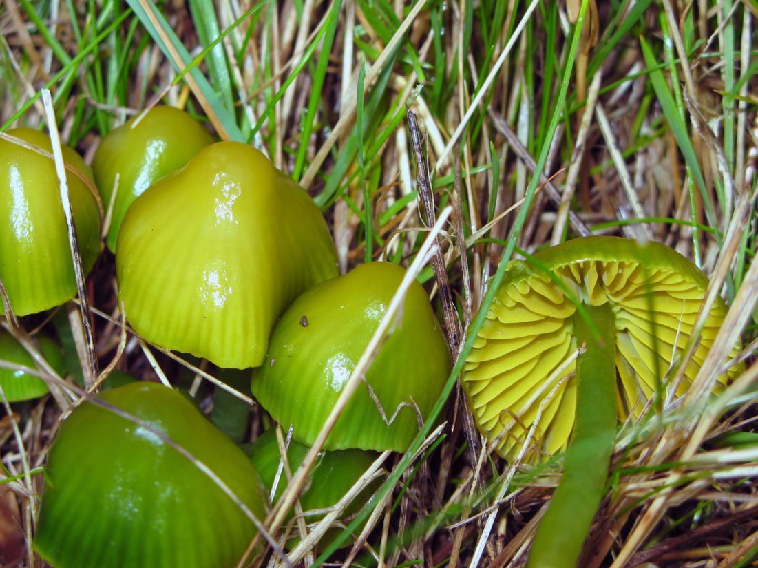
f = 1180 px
How far does the camera sit from the mushroom cap near <549, 334> (centimetres)? Round it. Tell me briefly. -> Somewhere near 11 centimeters.
